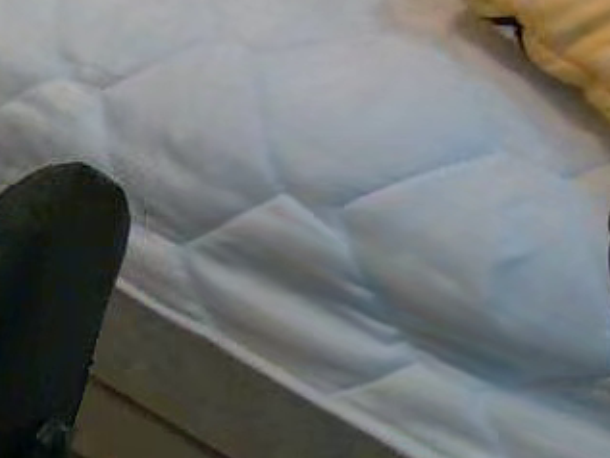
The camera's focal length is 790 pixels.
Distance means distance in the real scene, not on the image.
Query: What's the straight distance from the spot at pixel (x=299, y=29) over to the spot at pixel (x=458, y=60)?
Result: Roughly 100 mm.
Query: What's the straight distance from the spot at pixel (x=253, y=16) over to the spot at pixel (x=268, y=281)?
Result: Roughly 164 mm.
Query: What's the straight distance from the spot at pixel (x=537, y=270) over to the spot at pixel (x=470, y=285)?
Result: Roughly 30 mm.
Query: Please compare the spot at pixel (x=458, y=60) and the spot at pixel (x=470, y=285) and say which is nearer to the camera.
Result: The spot at pixel (x=470, y=285).
